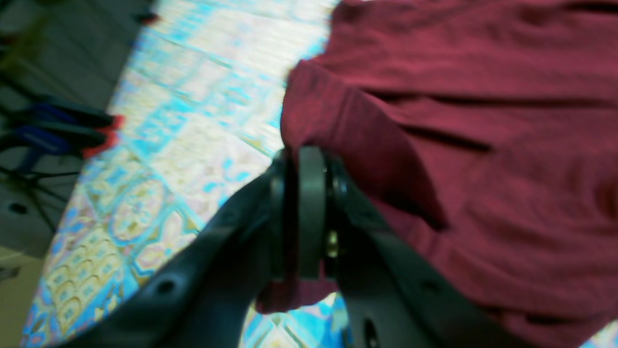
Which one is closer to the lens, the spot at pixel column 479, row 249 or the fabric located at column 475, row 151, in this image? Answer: the spot at pixel column 479, row 249
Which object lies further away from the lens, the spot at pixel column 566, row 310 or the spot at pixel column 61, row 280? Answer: the spot at pixel column 61, row 280
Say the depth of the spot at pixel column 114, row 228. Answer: around 0.359m
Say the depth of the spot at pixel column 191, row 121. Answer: around 0.407m
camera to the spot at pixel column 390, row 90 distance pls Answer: around 0.286m
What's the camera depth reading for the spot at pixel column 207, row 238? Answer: around 0.074m
